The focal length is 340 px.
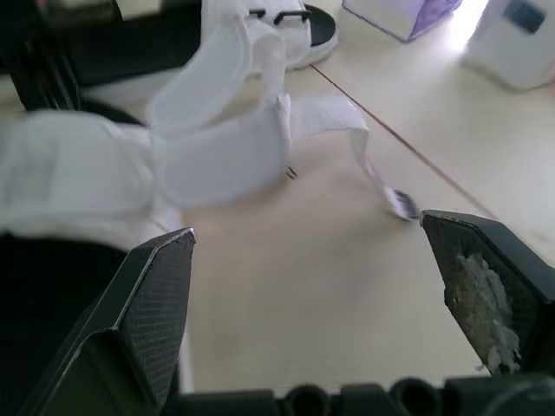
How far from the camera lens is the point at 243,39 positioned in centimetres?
20.8

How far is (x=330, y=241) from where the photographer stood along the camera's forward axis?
0.216 m

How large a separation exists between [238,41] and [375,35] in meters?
0.218

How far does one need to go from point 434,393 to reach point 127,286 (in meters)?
0.058

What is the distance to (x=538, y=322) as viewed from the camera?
60 mm

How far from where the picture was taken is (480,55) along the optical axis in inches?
13.48

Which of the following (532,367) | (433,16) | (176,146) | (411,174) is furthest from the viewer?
(433,16)

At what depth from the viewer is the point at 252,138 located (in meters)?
0.176

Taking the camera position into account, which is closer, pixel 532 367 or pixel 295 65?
pixel 532 367

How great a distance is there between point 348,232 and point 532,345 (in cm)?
16.2

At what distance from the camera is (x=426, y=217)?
101 millimetres

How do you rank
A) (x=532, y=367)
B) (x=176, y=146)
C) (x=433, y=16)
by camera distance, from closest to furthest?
(x=532, y=367) → (x=176, y=146) → (x=433, y=16)

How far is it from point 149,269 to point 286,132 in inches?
4.61

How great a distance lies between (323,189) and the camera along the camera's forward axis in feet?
0.779

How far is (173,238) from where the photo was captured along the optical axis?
3.56 inches

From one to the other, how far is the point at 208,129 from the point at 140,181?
47 millimetres

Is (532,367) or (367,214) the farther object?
(367,214)

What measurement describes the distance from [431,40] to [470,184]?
7.98 inches

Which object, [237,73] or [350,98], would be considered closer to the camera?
[237,73]

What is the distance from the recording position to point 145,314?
67mm

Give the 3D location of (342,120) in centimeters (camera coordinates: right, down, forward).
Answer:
(3.8, -5.3, 20.0)

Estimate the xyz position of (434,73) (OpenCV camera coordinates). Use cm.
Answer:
(16.1, -14.0, 34.5)

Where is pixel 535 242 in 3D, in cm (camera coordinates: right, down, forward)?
(18.9, 2.4, 24.6)
